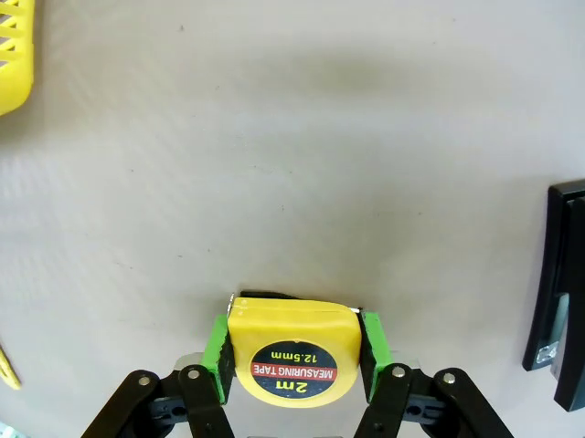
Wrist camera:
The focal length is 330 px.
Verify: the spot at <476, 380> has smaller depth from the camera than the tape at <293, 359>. no
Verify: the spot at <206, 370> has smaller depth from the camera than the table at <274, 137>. yes
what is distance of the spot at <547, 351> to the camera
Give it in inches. The spot at <547, 351> sits about 5.8 in away.
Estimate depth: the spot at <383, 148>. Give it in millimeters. Somewhere near 126 mm.
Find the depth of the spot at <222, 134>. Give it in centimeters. The camera is 12.7 cm from the spot at <222, 134>.
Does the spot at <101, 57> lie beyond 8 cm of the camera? yes
